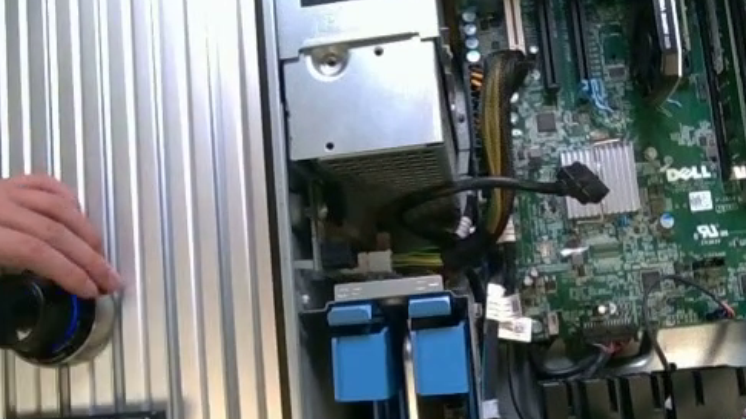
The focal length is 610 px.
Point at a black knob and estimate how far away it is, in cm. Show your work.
Position in the image: (40, 320)
Endpoints: (30, 363), (55, 280)
Size in pixels = √((55 - 30)² + (363 - 280)²) = 87 px
True size ≈ 5.8 cm
Depth = focal length × true size / size in pixels = 610 × 5.8 / 87 = 40.7 cm
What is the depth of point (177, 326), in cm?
42.2
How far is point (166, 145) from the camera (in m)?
0.43
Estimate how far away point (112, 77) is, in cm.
44.4
